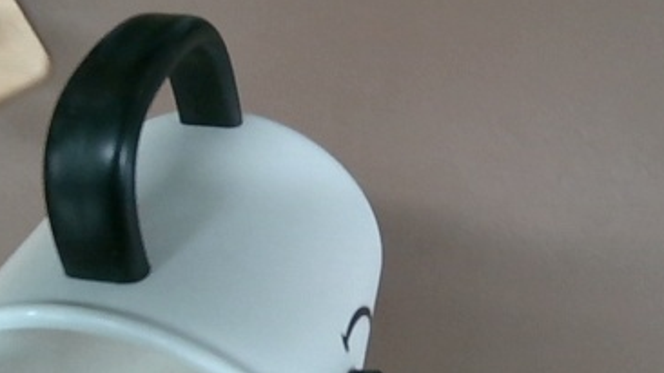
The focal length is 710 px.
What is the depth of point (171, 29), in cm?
13.4
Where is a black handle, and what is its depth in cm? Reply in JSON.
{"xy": [95, 127], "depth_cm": 11.6}
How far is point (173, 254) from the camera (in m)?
0.136
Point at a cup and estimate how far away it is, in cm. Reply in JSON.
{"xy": [184, 303], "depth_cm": 12.7}
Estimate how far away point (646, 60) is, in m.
0.557
